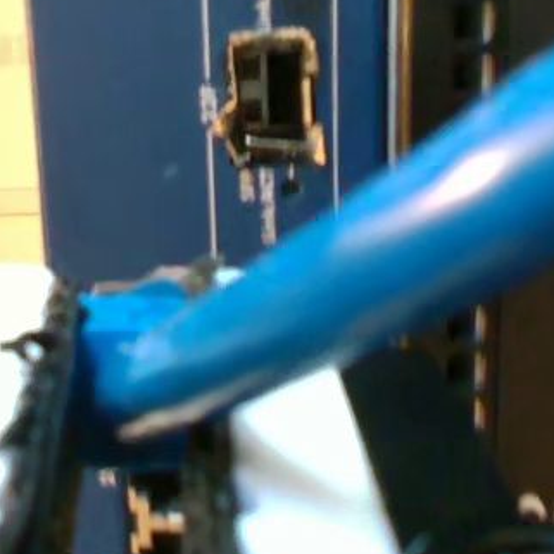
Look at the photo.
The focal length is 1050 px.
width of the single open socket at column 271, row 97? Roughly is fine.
around 1 centimetre

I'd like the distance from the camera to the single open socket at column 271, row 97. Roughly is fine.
around 13 centimetres

